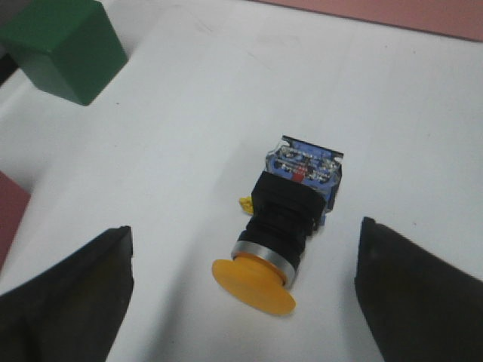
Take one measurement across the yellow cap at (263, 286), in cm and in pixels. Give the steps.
True span: about 3.7 cm
Opposite edges: (217, 260), (295, 304)
Apparent span = sqrt((295 - 217)^2 + (304 - 260)^2) = 90 px
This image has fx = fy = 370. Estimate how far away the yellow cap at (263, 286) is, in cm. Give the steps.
Distance from the camera = focal length * true span / apparent span = 370 * 3.7 / 90 = 15.2 cm
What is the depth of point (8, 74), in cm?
28.2
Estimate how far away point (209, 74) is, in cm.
26.2
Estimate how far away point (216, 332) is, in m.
0.170
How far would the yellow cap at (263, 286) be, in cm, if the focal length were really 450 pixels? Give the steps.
Distance from the camera = focal length * true span / apparent span = 450 * 3.7 / 90 = 18.5 cm
